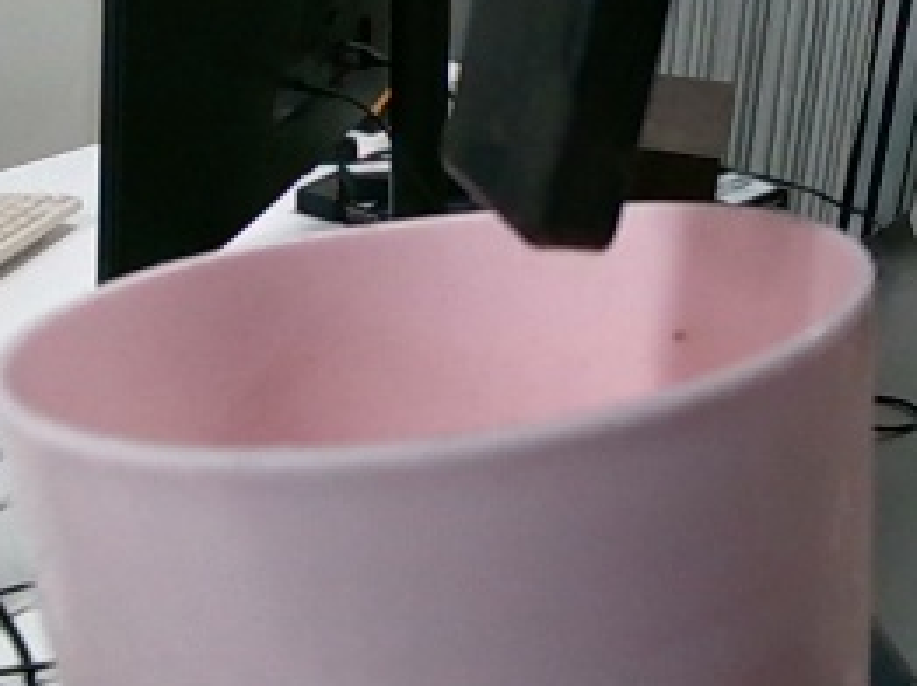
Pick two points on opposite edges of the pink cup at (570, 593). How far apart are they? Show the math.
Physical span ≈ 5.9 cm
Opposite edges: (43, 593), (873, 593)
Apparent span = 873 - 43 = 830 px
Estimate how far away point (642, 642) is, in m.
0.085
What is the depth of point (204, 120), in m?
0.795
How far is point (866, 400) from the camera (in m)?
0.099
